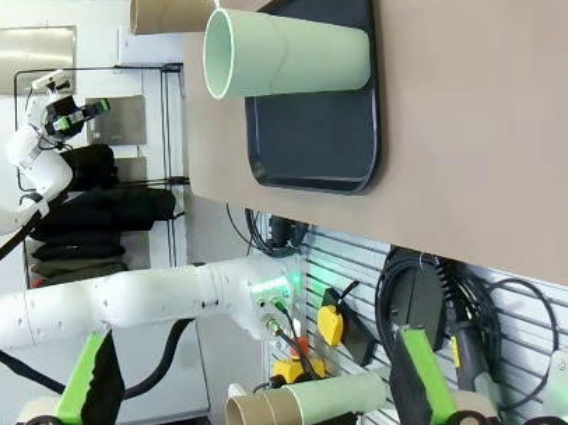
The cup near <258, 53> is roughly 7.3cm across.
In camera coordinates, the cup near <258, 53> has a depth of 44.1cm.
The maximum extent of the cup near <258, 53> is roughly 16.9cm.
Measured point to point, the cup near <258, 53> and the tray near <311, 141> are 21.6cm apart.
